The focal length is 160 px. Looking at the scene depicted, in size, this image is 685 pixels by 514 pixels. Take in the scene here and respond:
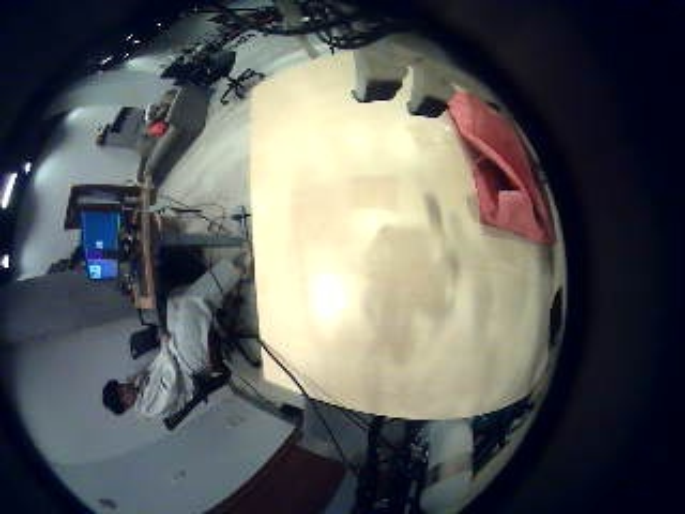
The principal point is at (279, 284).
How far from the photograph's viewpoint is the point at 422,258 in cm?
15.2

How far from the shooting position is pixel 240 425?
1237mm

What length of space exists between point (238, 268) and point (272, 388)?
1.182m

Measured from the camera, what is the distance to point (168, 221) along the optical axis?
205.1 cm

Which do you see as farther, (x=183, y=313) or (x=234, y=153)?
(x=234, y=153)

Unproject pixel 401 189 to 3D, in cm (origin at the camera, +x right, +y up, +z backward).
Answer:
(15.3, 12.1, -15.2)

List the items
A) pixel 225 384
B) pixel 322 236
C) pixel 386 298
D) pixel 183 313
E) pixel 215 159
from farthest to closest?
1. pixel 215 159
2. pixel 225 384
3. pixel 183 313
4. pixel 322 236
5. pixel 386 298

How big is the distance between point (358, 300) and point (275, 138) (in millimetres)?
329

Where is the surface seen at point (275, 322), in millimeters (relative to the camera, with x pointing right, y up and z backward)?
(-9, -71, -296)

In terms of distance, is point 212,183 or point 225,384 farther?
point 212,183

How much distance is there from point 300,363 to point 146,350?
5.590ft

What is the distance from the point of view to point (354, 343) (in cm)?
21.6

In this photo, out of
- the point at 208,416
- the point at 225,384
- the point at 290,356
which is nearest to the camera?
the point at 290,356

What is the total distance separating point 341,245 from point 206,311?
0.907 metres

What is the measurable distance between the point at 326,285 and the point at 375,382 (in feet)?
0.564

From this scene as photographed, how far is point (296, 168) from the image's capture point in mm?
227

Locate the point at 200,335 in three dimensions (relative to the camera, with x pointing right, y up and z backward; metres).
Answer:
(-0.478, -0.302, -0.875)

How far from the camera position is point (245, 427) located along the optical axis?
121.2 centimetres

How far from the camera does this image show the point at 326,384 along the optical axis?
24.9 cm

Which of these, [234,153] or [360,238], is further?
[234,153]

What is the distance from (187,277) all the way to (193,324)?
1063 mm

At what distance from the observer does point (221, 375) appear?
1040 mm

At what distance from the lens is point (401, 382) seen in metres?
0.177
